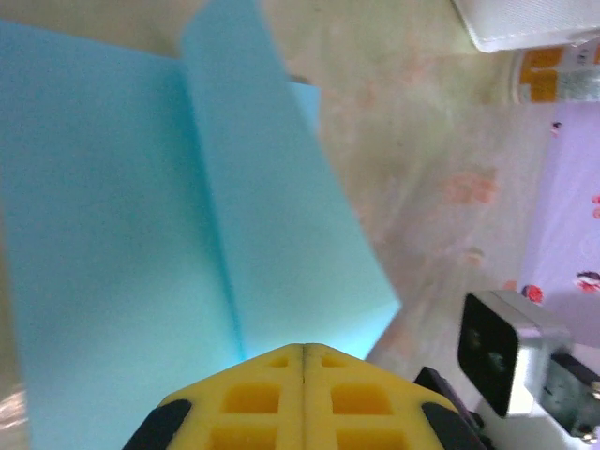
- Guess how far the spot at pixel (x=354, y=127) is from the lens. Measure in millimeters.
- 168 millimeters
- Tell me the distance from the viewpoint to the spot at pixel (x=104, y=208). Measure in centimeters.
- 9.2 centimeters
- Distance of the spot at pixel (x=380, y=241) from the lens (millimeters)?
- 207 millimeters
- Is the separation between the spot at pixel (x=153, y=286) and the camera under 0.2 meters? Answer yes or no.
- Yes
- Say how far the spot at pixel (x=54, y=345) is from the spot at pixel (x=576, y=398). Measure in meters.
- 0.168 meters
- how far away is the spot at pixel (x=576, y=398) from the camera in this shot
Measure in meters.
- 0.131 meters
